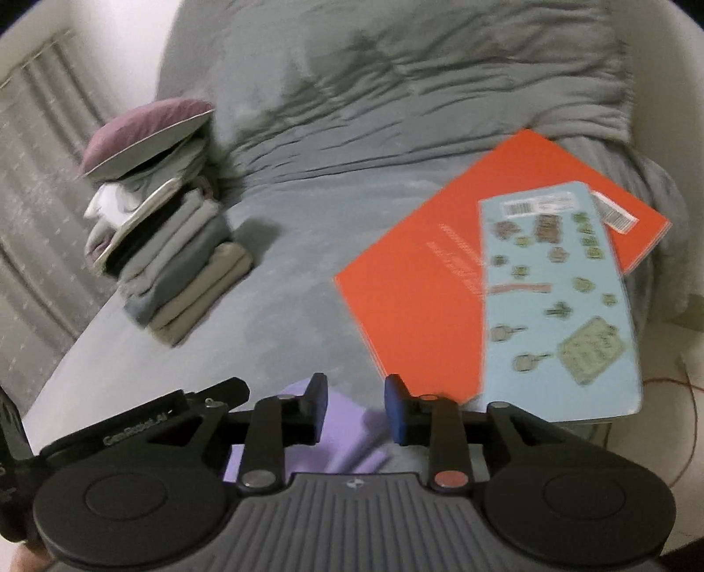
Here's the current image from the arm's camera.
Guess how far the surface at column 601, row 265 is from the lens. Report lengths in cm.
15.3
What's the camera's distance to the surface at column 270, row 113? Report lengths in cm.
52.7
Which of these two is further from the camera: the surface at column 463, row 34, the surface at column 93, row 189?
surface at column 93, row 189
